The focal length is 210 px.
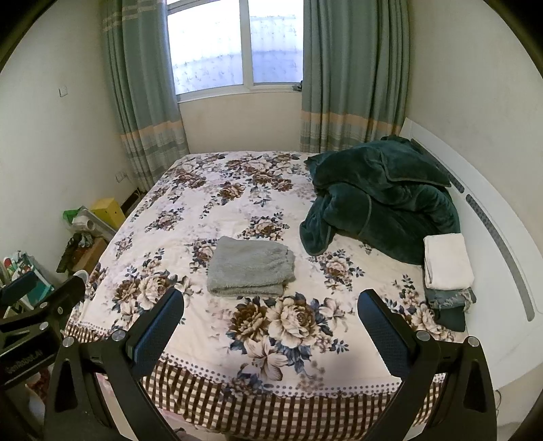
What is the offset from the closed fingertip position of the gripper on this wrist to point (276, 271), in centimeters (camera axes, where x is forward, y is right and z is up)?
(59.5, 2.0, -11.2)

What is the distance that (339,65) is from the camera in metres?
1.114

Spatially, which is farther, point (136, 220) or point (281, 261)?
point (136, 220)

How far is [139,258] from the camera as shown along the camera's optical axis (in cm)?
84.0

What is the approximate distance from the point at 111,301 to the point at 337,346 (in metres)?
0.918

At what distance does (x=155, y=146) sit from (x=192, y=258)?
4.987 ft

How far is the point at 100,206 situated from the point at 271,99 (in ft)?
5.718

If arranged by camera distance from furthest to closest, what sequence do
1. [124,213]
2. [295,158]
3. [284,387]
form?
1. [124,213]
2. [295,158]
3. [284,387]

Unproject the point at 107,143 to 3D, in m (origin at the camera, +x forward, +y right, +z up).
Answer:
(1.457, -1.616, 0.851)

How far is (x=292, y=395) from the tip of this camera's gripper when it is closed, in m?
0.560

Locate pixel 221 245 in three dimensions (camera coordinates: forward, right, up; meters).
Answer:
(0.844, -0.204, -0.068)

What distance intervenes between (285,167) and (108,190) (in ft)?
5.784

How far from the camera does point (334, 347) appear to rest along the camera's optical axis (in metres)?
0.569

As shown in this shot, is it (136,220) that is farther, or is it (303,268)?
(136,220)

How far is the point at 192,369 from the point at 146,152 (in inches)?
77.25

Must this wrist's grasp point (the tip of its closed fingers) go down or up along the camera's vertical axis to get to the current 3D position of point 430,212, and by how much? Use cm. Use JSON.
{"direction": "up", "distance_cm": 11.0}

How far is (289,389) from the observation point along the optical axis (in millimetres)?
473

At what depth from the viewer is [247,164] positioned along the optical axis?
1414 mm

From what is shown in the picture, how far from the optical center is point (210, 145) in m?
1.783

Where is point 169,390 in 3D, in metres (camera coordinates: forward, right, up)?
(0.441, -0.314, -0.504)

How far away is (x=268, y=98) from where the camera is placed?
57.34 inches

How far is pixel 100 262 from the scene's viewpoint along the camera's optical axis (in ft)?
2.725

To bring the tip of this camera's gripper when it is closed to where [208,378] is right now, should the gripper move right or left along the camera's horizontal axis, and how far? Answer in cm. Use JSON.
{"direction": "left", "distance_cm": 19.1}

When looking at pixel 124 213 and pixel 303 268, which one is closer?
pixel 303 268

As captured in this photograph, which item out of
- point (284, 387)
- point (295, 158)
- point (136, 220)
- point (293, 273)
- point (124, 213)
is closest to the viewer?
point (284, 387)

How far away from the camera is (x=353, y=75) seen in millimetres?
1151

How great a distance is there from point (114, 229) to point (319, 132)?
1.972 m
